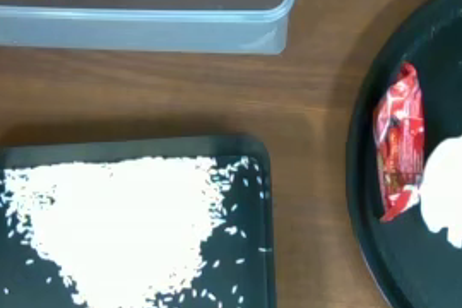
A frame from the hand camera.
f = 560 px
Q: In which direction, left or right, would the red snack wrapper travel across the frame if it were brought toward the middle?
A: left
Q: If the goal is to get the red snack wrapper nearer the photo's vertical midline, should I tap its left or right side?
A: right
